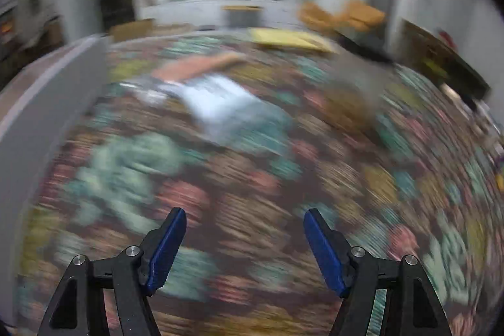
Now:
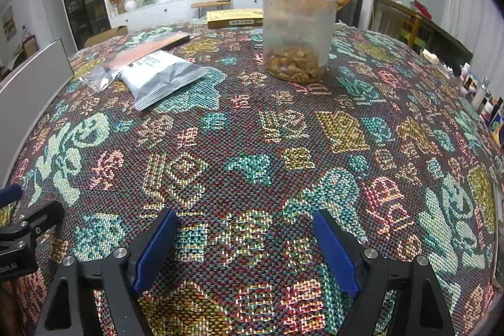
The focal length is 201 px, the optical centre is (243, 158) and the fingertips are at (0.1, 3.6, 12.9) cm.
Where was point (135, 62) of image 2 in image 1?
[190, 80]
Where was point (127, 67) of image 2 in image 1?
[181, 84]
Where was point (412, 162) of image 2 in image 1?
[426, 214]
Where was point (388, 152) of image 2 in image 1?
[410, 206]
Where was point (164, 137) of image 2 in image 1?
[234, 175]
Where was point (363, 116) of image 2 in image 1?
[395, 171]
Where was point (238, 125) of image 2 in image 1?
[303, 174]
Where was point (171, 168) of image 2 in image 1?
[245, 209]
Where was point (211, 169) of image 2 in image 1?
[282, 213]
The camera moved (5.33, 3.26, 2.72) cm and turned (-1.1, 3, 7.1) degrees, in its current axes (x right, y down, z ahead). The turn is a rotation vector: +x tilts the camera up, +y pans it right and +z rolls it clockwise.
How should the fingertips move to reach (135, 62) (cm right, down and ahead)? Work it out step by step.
In image 1: (190, 80)
Lens distortion: too large to triangulate
Depth ~ 22.5 cm
Right of the camera ~ -14.9 cm
Down from the camera ~ -13.3 cm
From the fingertips = (right, down, depth) - fingertips = (-14.9, -13.3, 22.5) - (0.1, 3.6, 12.9) = (-15.0, -16.9, 9.6) cm
Between the fingers? no
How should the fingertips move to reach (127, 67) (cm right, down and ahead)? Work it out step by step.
In image 1: (181, 84)
Lens distortion: too large to triangulate
Depth ~ 21.8 cm
Right of the camera ~ -15.6 cm
Down from the camera ~ -12.3 cm
From the fingertips = (right, down, depth) - fingertips = (-15.6, -12.3, 21.8) - (0.1, 3.6, 12.9) = (-15.7, -15.9, 8.9) cm
Between the fingers? no
